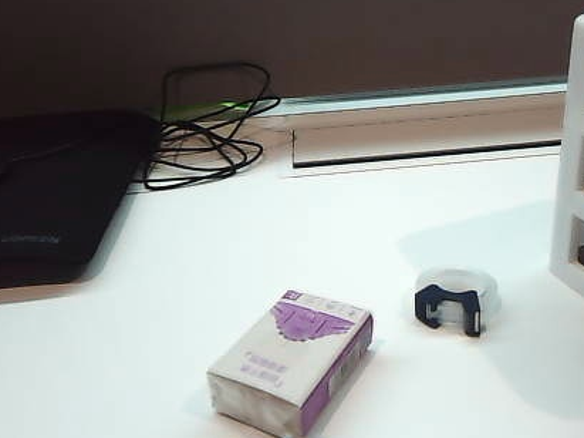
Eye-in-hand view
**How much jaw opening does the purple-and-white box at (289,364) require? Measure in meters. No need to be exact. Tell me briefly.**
For the purple-and-white box at (289,364), the width is 0.05 meters.

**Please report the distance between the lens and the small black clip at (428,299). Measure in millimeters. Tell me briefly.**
The camera sees the small black clip at (428,299) at a depth of 367 millimeters.

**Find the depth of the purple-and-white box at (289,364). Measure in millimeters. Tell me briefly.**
The purple-and-white box at (289,364) is at a depth of 308 millimeters.

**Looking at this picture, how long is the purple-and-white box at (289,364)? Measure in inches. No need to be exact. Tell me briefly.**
Measured end to end, the purple-and-white box at (289,364) is approximately 3 inches.

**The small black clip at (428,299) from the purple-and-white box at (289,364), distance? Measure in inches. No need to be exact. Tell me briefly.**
From the small black clip at (428,299) to the purple-and-white box at (289,364) it is 4 inches.

